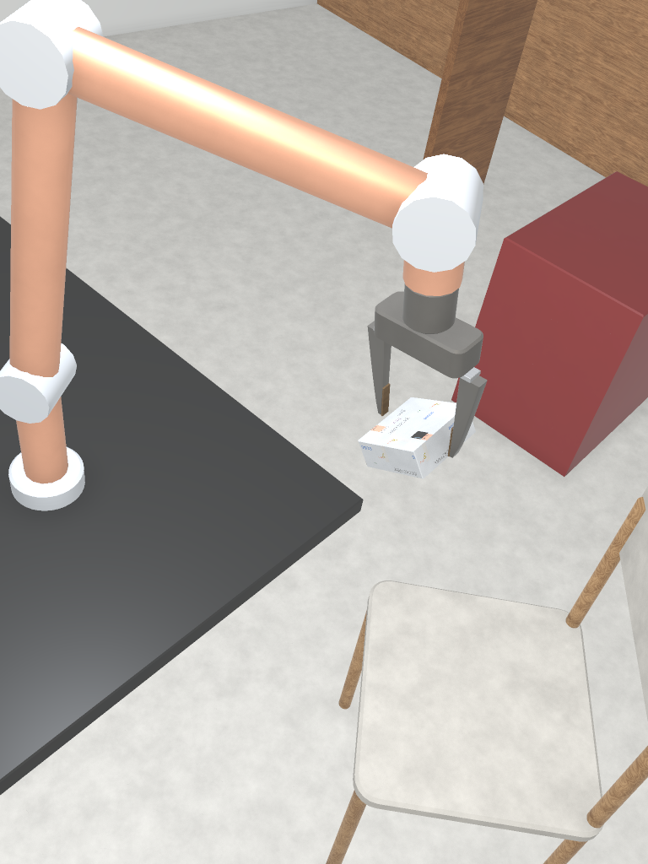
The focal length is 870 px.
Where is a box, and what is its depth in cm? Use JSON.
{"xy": [412, 438], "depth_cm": 93.5}
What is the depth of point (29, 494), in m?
1.12
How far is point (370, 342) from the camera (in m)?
0.93
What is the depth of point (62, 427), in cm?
109.3
